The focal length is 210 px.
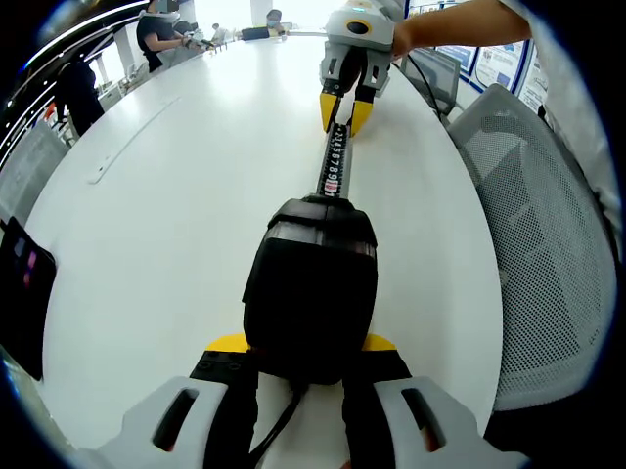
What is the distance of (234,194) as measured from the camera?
0.18 metres

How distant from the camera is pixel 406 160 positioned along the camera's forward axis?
21.9 cm

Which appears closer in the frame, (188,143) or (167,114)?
(188,143)

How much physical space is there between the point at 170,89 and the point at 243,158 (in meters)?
0.54

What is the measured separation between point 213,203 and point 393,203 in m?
0.17

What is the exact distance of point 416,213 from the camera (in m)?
0.18

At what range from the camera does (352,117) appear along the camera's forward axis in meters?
0.21

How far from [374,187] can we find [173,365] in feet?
0.78

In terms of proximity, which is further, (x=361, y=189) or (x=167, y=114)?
(x=167, y=114)

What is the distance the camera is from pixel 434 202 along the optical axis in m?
0.19

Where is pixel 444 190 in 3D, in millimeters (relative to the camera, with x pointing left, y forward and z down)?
(-160, 200, -56)

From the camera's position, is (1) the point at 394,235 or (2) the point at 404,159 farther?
(2) the point at 404,159

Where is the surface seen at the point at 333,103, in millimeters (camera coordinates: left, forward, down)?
(-30, 206, -160)

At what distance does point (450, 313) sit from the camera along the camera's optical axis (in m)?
0.13

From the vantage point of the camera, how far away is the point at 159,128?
0.872 feet

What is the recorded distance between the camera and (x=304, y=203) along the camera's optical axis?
7.7 centimetres

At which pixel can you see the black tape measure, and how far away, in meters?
(310, 282), 0.058 meters

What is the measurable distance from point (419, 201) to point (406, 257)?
6.9cm
